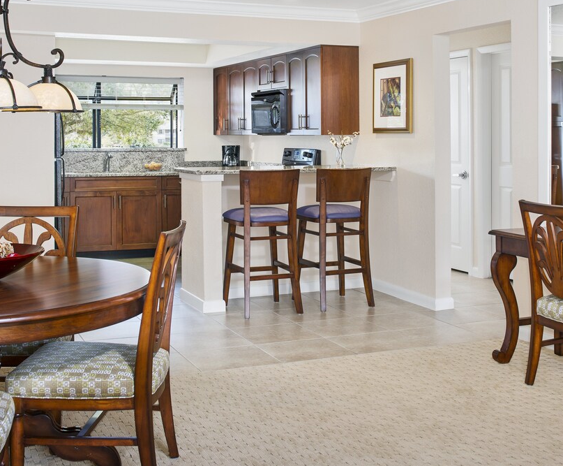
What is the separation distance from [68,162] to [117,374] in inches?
242

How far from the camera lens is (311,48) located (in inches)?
236

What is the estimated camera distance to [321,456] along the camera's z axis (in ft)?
9.23

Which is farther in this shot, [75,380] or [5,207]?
[5,207]

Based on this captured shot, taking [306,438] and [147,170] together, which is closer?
[306,438]

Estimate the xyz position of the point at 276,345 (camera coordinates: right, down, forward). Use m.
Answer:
(-0.03, 0.66, 4.38)

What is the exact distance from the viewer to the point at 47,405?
2.35 meters

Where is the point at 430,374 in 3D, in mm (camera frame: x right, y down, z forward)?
(765, 726, 3780)

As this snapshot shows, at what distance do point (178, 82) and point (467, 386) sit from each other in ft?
18.9

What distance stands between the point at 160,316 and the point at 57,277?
42 centimetres

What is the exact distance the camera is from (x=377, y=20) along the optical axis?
18.7ft

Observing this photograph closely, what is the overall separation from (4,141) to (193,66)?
3.38 m

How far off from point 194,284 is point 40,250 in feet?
8.91

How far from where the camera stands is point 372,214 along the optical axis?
591 cm

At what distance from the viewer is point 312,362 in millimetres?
4035

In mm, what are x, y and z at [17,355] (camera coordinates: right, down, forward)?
(-1025, 473, 2899)

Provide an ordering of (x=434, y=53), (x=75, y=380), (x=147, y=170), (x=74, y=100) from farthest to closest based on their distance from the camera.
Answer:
1. (x=147, y=170)
2. (x=434, y=53)
3. (x=74, y=100)
4. (x=75, y=380)

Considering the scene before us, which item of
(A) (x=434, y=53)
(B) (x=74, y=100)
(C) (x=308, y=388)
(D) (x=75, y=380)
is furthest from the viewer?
(A) (x=434, y=53)

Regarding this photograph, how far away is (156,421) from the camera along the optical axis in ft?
10.4

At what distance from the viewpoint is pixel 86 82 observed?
816 centimetres

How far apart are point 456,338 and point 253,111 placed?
3499mm

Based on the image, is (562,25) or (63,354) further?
(562,25)

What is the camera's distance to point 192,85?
8.34m
